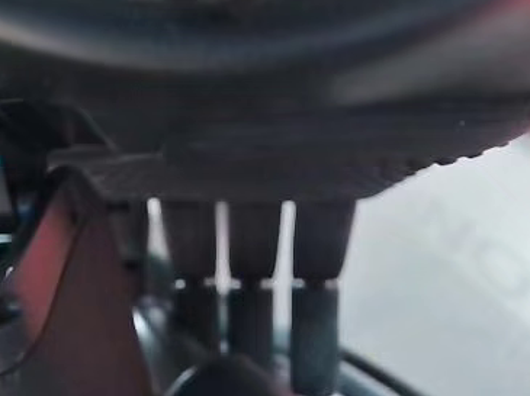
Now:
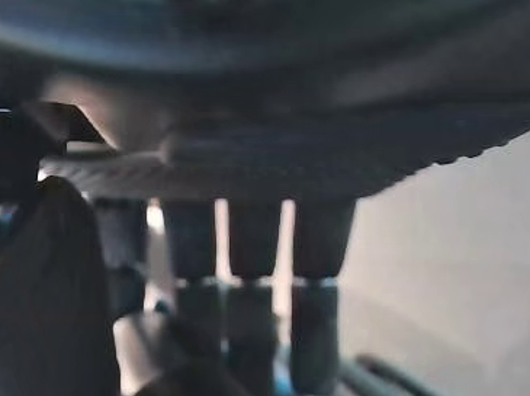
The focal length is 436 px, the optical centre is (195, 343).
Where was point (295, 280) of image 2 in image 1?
[295, 282]
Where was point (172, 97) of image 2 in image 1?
on the gripper
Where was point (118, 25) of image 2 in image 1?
on the gripper
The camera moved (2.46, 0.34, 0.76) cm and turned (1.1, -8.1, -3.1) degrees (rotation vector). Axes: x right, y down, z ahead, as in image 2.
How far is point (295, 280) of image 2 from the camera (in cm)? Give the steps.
Match in image 1: (295, 282)
Lens distortion: small
Without the rotation = (295, 282) rotated by (-1.1, 8.1, 3.1) degrees = (365, 295)
Disparity in x = 365 - 295 = 70 px
Pixels from centre = 365 - 195 = 170 px
Depth = (focal length * move right - pixels from centre * move ahead) / disparity = (436 * 2.46 - 170 * 0.76) / 70 = (1072.56 - 129.2) / 70 = 943.36 / 70 = 13.5 cm
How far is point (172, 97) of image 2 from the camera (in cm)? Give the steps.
Match in image 1: it moves with the camera, so can't triangulate
Depth by eye ~ 5.0 cm
